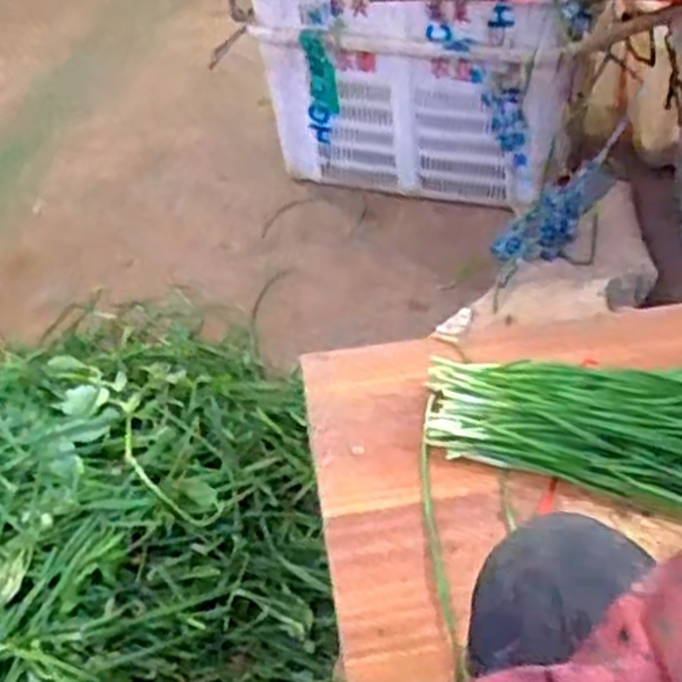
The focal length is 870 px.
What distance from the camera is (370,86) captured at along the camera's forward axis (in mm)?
1595

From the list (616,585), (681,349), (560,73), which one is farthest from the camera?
(560,73)

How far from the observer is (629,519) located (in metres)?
0.730

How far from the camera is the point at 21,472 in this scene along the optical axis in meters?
0.947

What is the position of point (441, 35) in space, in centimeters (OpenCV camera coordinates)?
(17.2, -52.7, 146.1)

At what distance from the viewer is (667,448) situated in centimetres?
73.3

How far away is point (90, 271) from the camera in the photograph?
1.589 m

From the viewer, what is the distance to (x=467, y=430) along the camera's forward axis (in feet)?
2.566

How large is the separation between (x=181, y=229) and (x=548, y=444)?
3.727 feet

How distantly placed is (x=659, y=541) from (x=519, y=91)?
0.975 m

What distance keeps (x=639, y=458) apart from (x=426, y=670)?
0.254 m

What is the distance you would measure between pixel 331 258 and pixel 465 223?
0.930 ft

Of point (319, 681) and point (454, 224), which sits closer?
point (319, 681)

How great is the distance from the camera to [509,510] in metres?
0.753

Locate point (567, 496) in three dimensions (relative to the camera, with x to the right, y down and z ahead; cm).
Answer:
(19.4, 13.3, 74.8)

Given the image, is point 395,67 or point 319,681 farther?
point 395,67

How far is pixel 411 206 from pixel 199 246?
0.413 m

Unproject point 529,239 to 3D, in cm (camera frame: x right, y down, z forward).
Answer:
(31.0, -16.7, 140.9)

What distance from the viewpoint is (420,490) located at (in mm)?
758

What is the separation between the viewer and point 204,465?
1.048 m

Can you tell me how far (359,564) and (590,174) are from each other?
996mm

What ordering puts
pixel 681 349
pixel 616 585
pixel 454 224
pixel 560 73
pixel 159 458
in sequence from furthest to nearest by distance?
pixel 454 224, pixel 560 73, pixel 159 458, pixel 681 349, pixel 616 585
